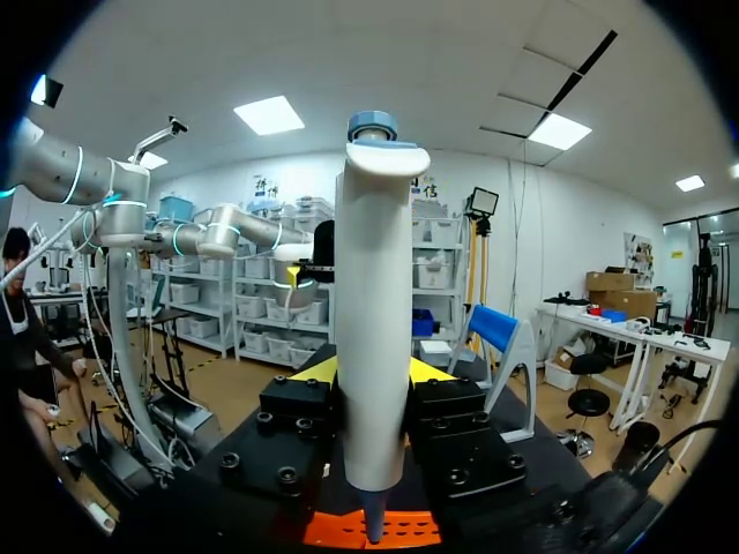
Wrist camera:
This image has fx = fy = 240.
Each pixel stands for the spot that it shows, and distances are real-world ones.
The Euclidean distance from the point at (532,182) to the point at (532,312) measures 1.69 meters.
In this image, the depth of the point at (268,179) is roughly 2.90 meters.
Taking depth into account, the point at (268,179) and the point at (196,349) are 2.45 meters apart.
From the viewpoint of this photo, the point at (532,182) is 2.60 meters away.
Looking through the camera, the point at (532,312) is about 2.55 meters away.
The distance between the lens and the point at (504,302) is 2.58 meters.
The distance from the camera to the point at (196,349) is 2.41 meters.
